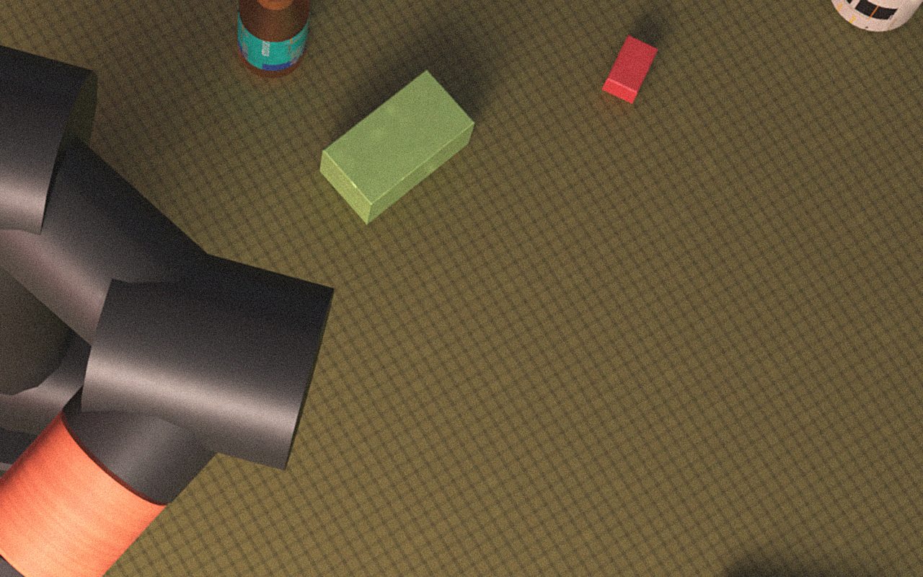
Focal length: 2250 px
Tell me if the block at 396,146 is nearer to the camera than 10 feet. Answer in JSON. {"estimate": true}
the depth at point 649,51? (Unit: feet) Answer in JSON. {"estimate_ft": 5}
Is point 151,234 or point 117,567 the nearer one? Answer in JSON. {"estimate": "point 151,234"}
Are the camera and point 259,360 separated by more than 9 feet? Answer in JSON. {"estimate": false}
